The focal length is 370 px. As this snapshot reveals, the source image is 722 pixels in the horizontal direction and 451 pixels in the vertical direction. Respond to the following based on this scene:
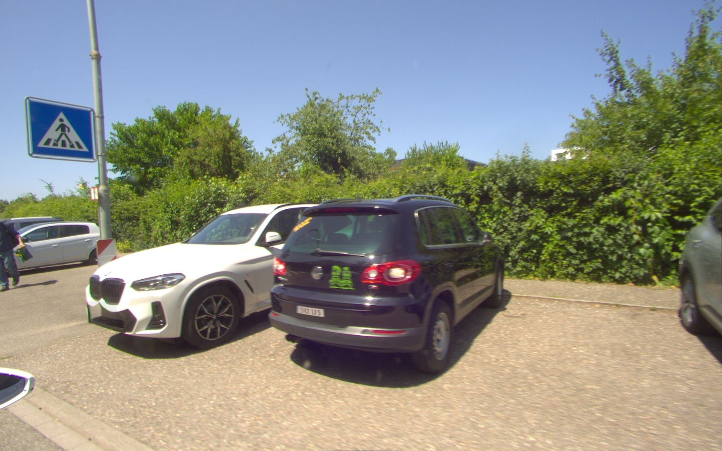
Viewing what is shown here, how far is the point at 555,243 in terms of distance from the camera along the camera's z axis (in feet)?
23.3

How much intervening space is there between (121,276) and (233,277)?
118 cm

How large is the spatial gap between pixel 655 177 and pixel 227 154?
1684 centimetres

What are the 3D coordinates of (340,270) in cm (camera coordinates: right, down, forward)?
(-18, 32, 317)

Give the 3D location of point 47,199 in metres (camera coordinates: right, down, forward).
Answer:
(-18.76, -1.87, 22.06)

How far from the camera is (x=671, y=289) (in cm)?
625

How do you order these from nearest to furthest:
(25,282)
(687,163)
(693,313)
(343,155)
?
(693,313) < (687,163) < (25,282) < (343,155)

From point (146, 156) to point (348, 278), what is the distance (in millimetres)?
27187

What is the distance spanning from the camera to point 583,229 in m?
6.89

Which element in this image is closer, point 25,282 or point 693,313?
point 693,313

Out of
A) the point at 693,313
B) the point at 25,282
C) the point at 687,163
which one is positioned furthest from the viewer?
the point at 25,282

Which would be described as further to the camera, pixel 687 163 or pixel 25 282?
pixel 25 282

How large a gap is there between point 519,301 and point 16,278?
38.2ft

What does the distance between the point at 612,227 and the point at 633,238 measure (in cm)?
37

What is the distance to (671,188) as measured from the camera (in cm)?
648

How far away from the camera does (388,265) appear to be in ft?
10.1

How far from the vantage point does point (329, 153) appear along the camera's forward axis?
16.4 metres

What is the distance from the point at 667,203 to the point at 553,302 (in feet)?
9.57

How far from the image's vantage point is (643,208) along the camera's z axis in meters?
6.23

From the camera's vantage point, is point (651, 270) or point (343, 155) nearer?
point (651, 270)

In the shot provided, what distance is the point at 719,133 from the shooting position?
668cm

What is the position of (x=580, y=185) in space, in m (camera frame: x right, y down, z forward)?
(4.12, -0.85, 6.95)

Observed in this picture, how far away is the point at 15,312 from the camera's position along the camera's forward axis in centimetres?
650
